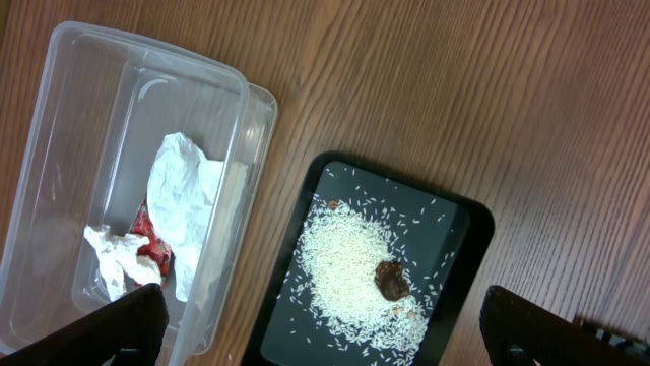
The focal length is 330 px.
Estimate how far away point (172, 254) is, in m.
0.38
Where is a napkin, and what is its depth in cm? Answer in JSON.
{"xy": [183, 203], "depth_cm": 35.4}
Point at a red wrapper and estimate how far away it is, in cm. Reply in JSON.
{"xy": [152, 239], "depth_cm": 36.4}
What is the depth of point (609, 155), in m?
0.33
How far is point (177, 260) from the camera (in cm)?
37.7
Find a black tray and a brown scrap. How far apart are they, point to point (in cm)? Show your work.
Black tray: pixel (462, 234), depth ~ 35.4 cm
Brown scrap: pixel (391, 280), depth ~ 36.1 cm
Offset across the image ~ 9.1 cm
Depth offset = 36.1 - 35.4 = 0.7 cm
Distance = sqrt(offset across the image**2 + depth offset**2) = sqrt(9.1**2 + 0.7**2) = 9.1 cm
